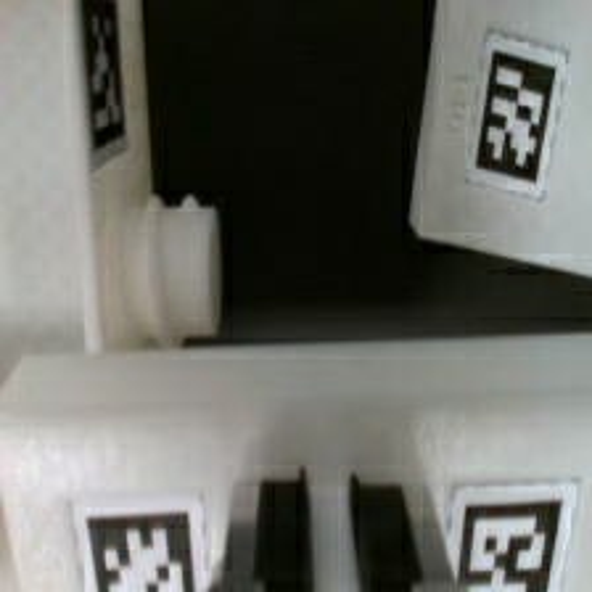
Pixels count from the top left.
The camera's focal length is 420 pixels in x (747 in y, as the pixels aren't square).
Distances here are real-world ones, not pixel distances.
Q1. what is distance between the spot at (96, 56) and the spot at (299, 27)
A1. The spot at (96, 56) and the spot at (299, 27) are 6.1 cm apart.

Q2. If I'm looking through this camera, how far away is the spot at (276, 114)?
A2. From the viewpoint of this photo, the spot at (276, 114) is 13.8 cm away.

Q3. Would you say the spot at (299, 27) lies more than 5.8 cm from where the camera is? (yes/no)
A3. Yes.

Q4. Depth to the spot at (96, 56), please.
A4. The range from the camera to the spot at (96, 56) is 10.1 cm.

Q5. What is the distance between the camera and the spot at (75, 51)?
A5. From where the picture was taken, the spot at (75, 51) is about 9.1 cm away.

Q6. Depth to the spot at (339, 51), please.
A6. The camera depth at the spot at (339, 51) is 13.5 cm.

